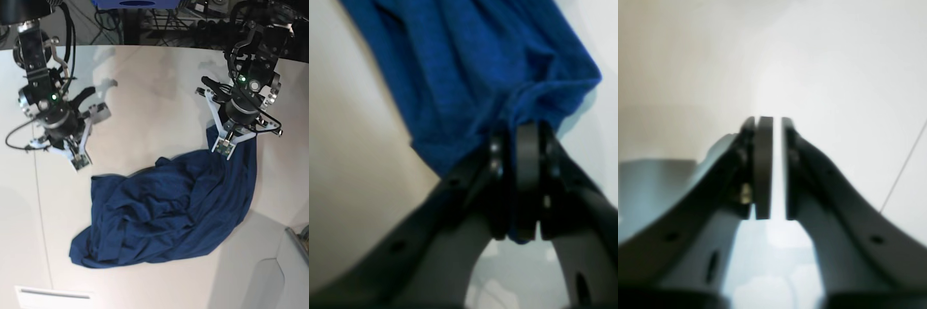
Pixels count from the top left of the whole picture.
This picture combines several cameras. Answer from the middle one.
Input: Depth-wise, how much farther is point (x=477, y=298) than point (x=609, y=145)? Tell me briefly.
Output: My estimate is 7.2 cm.
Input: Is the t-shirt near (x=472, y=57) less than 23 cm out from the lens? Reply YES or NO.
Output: YES
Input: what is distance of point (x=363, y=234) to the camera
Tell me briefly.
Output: It's 26.9 cm away.
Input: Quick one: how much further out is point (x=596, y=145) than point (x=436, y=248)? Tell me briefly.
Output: That's about 8.0 cm.
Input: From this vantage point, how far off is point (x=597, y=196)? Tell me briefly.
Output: Close to 7.3 cm.
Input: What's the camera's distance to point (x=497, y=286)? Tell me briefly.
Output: Looks like 20.1 cm.
